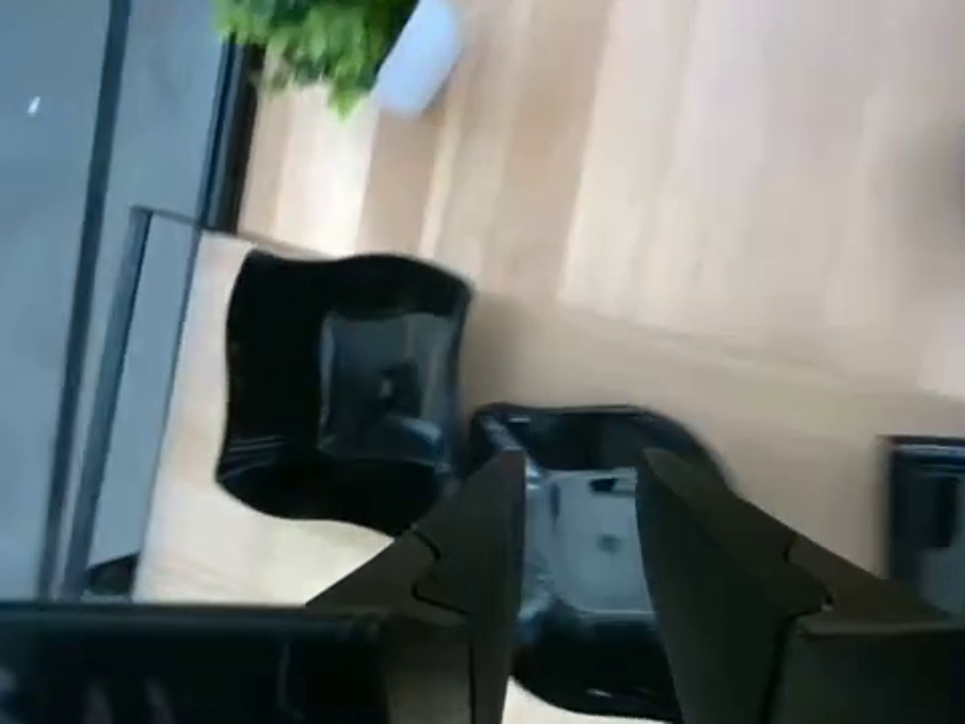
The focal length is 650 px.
<question>Give me the fingertip distance to the wavy-rimmed black dish at (590, 664). Report lengths in centimetres. Answer in JSON.</question>
<answer>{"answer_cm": 10.1}</answer>
